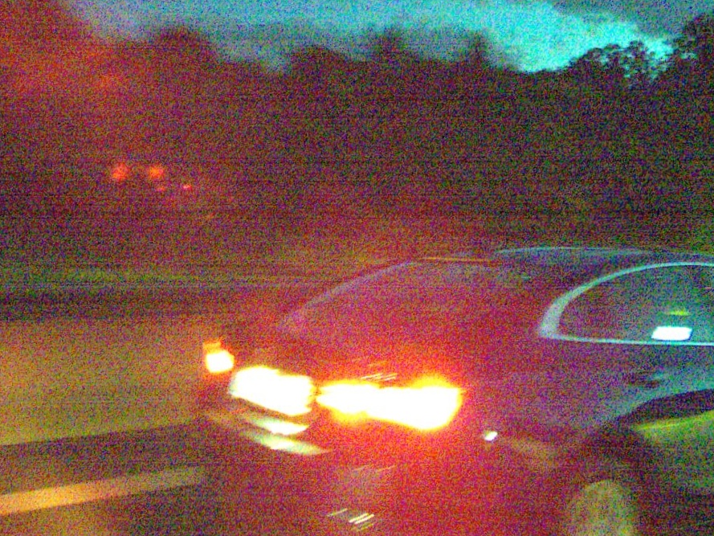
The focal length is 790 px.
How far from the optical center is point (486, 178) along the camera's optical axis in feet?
168

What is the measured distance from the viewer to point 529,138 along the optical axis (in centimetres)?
6148

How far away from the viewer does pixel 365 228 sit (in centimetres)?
3757

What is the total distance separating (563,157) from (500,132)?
4.95 metres

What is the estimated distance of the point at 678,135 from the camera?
258 ft

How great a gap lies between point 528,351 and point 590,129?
232ft

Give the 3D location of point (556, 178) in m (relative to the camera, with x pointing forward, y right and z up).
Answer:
(56.14, 13.22, 5.84)

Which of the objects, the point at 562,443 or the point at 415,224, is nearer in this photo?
the point at 562,443

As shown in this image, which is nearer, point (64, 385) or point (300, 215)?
point (64, 385)

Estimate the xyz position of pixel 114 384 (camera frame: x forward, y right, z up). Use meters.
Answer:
(2.18, -0.69, -0.32)

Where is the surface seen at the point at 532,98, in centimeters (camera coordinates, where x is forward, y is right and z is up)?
(6543, 1364, 1302)

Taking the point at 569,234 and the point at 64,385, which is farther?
the point at 569,234

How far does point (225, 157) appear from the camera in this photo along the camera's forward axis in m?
39.0

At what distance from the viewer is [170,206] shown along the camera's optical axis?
105 ft

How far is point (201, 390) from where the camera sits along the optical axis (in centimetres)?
230

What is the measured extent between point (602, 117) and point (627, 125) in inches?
203

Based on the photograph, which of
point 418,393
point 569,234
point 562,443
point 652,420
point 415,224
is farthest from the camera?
point 569,234

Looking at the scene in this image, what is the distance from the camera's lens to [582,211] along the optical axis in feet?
165

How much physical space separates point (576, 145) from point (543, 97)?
4.62 m

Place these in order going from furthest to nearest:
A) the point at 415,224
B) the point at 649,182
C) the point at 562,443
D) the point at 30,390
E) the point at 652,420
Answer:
the point at 649,182 > the point at 415,224 > the point at 652,420 > the point at 562,443 > the point at 30,390

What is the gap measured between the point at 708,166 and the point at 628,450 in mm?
69794

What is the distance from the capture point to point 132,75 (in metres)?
41.0

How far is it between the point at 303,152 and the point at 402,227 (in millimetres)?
7771
